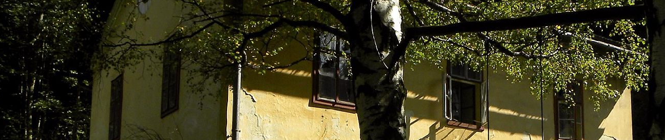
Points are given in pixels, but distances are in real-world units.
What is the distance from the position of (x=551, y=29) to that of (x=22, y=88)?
22900 millimetres

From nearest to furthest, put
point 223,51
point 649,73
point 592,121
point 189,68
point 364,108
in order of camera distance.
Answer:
1. point 649,73
2. point 364,108
3. point 223,51
4. point 189,68
5. point 592,121

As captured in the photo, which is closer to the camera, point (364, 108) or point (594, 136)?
point (364, 108)

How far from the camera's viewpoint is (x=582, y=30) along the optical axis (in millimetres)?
14167

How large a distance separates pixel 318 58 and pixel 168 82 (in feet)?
9.77

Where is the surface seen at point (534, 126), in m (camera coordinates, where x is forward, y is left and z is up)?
(17.54, -3.33, -0.93)

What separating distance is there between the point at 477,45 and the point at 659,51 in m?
7.90

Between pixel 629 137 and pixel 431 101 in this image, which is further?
pixel 629 137

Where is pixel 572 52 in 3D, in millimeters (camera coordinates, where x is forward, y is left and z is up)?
(14201, -3203, 241)

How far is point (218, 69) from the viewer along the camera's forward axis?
1240 centimetres

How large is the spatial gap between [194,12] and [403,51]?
5162 mm

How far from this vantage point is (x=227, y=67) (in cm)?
1279

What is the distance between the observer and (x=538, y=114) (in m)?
17.8

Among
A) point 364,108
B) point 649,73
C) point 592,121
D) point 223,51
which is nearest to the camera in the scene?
point 649,73

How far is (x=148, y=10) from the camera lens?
17927 mm

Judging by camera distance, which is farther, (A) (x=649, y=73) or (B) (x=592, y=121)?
(B) (x=592, y=121)

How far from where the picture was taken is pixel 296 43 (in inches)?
558

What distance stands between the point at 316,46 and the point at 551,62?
3.63 m

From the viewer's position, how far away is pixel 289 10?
477 inches

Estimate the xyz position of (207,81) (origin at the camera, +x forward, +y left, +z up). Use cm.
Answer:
(1415, 163, -15)

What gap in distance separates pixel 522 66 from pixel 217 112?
449 cm

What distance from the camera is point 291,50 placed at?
1411cm

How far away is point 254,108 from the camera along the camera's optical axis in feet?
44.5
